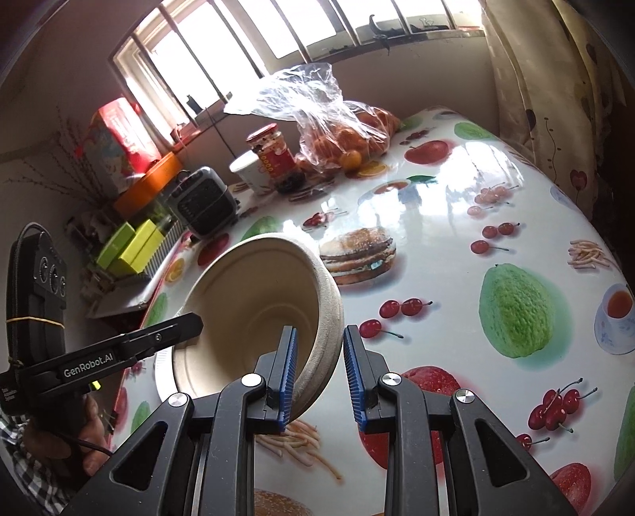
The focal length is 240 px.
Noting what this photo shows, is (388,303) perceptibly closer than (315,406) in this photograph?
No

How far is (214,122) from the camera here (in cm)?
61.9

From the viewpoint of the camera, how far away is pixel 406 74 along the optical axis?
445mm

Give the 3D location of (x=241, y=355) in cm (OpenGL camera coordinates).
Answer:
(-6.0, -6.8, -17.9)

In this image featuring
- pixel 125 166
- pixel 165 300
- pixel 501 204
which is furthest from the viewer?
pixel 125 166

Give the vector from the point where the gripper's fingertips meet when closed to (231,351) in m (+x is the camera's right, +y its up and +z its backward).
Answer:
(-0.069, -0.028, -0.049)

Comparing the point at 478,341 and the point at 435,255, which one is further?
the point at 435,255

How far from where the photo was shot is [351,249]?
286 millimetres

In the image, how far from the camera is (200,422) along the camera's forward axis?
0.204 ft

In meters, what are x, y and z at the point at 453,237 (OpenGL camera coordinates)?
(0.146, 0.035, -0.230)

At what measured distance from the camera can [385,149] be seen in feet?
1.309

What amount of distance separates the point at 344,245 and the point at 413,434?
0.255m

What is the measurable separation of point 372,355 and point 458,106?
71.1cm

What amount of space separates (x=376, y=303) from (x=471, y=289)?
0.092 metres

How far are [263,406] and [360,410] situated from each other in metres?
0.032

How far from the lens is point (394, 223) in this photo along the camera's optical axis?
0.928ft

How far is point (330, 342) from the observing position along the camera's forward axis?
0.351ft

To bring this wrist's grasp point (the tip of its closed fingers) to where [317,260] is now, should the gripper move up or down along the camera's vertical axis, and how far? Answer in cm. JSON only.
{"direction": "up", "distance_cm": 4.2}

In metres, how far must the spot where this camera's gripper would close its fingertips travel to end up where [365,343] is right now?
0.090

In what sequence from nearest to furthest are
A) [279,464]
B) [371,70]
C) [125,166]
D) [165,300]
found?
[279,464]
[165,300]
[371,70]
[125,166]

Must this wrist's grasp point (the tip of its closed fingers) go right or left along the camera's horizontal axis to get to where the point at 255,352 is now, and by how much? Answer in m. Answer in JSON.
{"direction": "left", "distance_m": 0.049}

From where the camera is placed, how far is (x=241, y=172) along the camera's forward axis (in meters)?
0.470

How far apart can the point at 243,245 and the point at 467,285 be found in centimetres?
19.4

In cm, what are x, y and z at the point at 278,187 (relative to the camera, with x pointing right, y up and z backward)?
(-7.7, 16.4, -46.4)

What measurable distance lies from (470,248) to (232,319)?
23.4 cm

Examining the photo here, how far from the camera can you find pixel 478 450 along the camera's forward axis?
4.1 cm

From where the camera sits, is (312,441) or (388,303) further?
(388,303)
